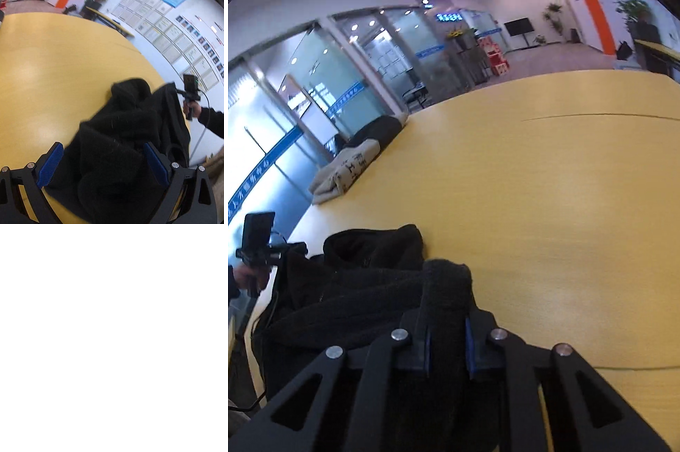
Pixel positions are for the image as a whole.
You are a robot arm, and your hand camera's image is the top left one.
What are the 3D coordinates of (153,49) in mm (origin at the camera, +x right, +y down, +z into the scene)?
(807, -1198, 1673)

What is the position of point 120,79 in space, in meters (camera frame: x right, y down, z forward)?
(0.027, -0.097, 0.303)

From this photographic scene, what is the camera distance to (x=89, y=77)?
226mm

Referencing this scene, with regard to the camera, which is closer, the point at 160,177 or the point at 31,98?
the point at 160,177

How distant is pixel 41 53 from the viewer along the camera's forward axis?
6.75 inches

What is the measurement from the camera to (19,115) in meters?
0.104

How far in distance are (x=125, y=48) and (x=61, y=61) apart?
1.439 feet

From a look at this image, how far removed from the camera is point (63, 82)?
17.7 cm

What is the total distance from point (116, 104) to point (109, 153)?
0.372 ft

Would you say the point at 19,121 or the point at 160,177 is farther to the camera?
the point at 19,121

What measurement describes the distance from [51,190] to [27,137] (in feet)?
0.244

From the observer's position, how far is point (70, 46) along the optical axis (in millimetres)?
242

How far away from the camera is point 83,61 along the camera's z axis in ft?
0.790

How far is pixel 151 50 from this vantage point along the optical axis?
1.695 m

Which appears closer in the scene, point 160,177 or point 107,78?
point 160,177

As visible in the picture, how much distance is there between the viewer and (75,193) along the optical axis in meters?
0.101

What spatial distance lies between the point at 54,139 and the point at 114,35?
70.5cm
